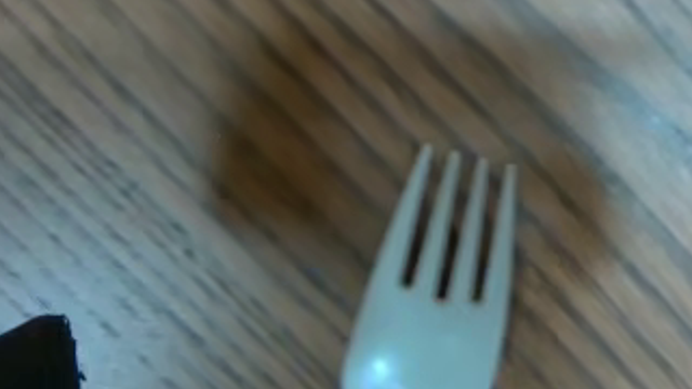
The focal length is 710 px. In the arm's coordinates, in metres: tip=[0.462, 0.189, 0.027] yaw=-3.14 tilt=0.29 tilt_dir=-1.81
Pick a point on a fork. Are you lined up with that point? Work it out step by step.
Fork: pixel (422, 361)
Spot straight below the gripper: (406, 273)
Error right in the picture: about 0.003 m
Error up in the picture: about -0.014 m
Picture right, in the arm's axes = (cos(yaw), sin(yaw)) = (cos(-3.14), sin(-3.14)) = (-1.000, -0.002)
Picture up, in the arm's axes = (-sin(yaw), cos(yaw)) = (0.002, -1.000)
Move = error right * picture right + error up * picture up = 0.003 * (-1.000, -0.002) + (-0.014) * (0.002, -1.000) = (-0.003, 0.014) m
New position = tip + move = (0.462, 0.189) + (-0.003, 0.014) = (0.459, 0.203) m
Distance to move = sqrt((-0.003)^2 + 0.014^2) = 0.014 m
Lined up (within 0.02 m)? 0.014 < 0.02, so yes
